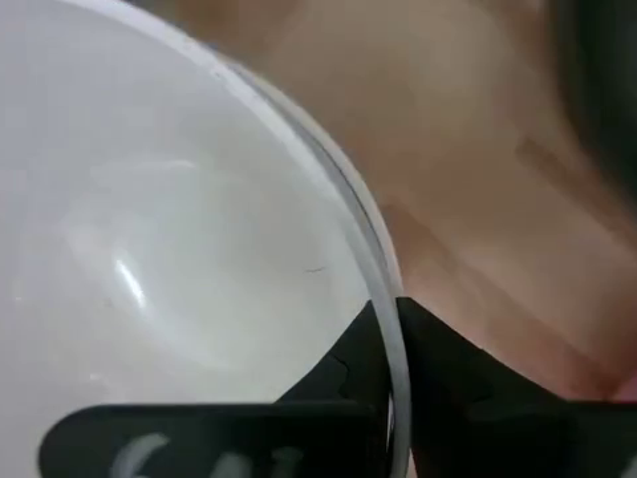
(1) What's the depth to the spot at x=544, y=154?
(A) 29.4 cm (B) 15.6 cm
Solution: (B)
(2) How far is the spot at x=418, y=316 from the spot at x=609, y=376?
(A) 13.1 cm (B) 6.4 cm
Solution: (A)
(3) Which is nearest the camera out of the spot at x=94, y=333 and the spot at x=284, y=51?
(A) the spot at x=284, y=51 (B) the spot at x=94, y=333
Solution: (B)
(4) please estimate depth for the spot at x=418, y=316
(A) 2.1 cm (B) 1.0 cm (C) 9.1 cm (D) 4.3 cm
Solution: (C)
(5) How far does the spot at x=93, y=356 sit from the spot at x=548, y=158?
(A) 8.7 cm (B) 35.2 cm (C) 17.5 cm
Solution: (C)
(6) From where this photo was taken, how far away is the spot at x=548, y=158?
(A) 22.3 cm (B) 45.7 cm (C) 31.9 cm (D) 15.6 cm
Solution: (D)
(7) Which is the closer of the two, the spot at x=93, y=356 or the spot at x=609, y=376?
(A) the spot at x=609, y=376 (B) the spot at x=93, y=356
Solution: (B)
